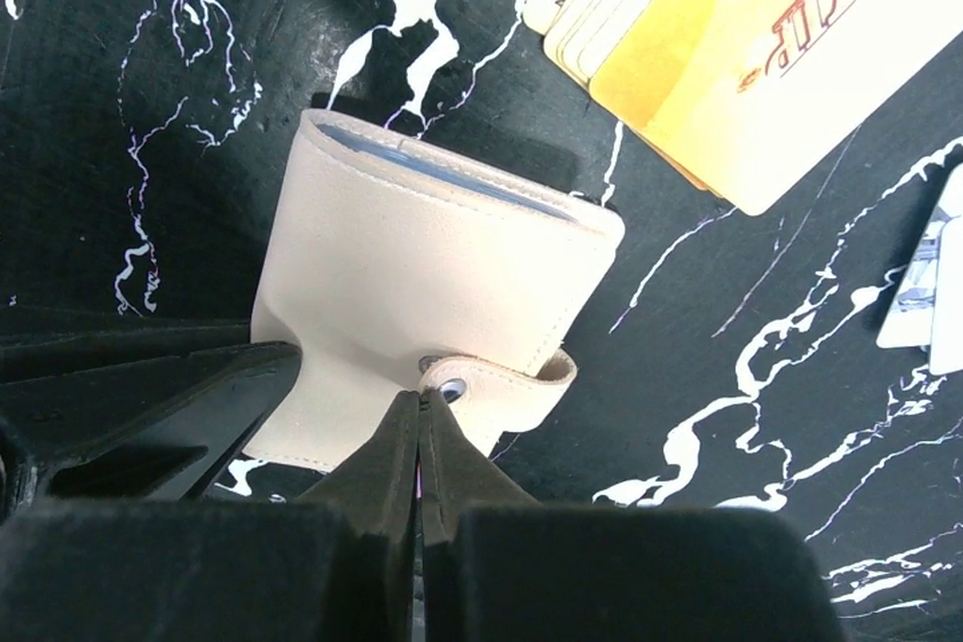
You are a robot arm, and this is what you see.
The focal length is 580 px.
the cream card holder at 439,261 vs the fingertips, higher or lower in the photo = Higher.
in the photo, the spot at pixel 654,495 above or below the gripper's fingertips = Below.
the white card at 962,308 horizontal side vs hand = Right.
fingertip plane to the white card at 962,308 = 1.8 centimetres.
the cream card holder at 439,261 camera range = 13.6 centimetres.
